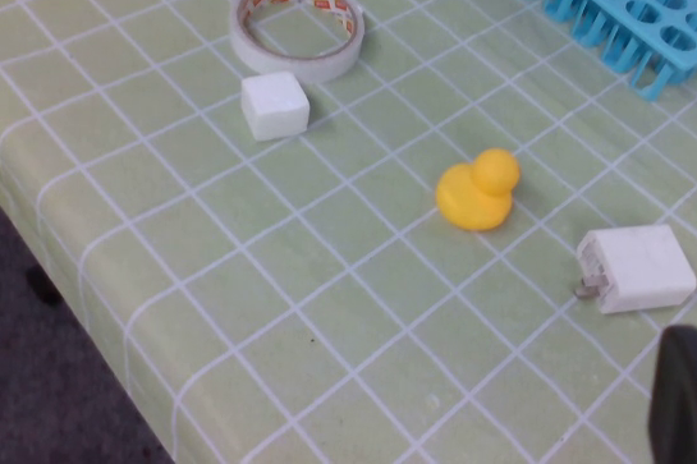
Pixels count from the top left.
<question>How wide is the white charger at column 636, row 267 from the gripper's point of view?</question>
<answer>about 6.1 cm</answer>
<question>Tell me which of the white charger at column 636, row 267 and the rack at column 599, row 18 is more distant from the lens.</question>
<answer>the rack</answer>
